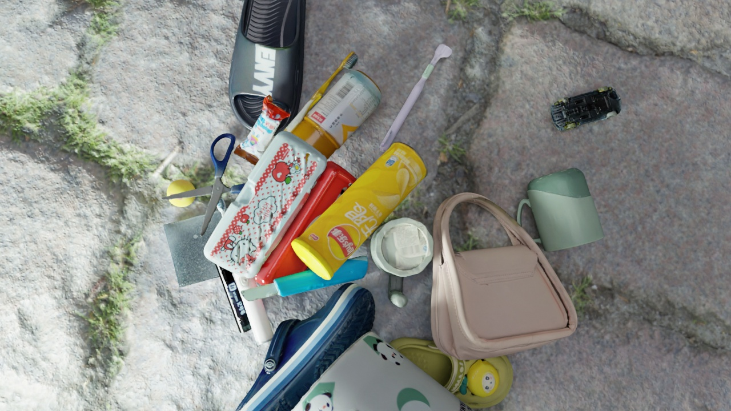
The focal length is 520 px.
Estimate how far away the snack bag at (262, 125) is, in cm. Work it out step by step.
Opposite edges: (278, 105), (241, 157)
Physical size across the line of sight: about 9.1 cm
Size in the image = sqrt((278 - 241)^2 + (157 - 105)^2) = 64 px
Distance from the camera = focal length * physical size / size in the image = 520 * 9.1 / 64 = 73.9 cm
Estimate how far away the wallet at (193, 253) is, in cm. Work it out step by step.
Opposite edges: (191, 217), (207, 280)
Physical size across the line of sight: about 9.5 cm
Size in the image = sqrt((207 - 191)^2 + (280 - 217)^2) = 65 px
Distance from the camera = focal length * physical size / size in the image = 520 * 9.5 / 65 = 76.0 cm
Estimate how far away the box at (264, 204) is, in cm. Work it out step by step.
Opposite edges: (307, 142), (224, 269)
Physical size across the line of sight: about 20.8 cm
Size in the image = sqrt((307 - 224)^2 + (269 - 142)^2) = 152 px
Distance from the camera = focal length * physical size / size in the image = 520 * 20.8 / 152 = 71.2 cm
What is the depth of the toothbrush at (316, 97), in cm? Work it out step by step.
Opposite edges: (356, 54), (289, 131)
Physical size across the line of sight: about 15.3 cm
Size in the image = sqrt((356 - 289)^2 + (131 - 54)^2) = 102 px
Distance from the camera = focal length * physical size / size in the image = 520 * 15.3 / 102 = 78.0 cm
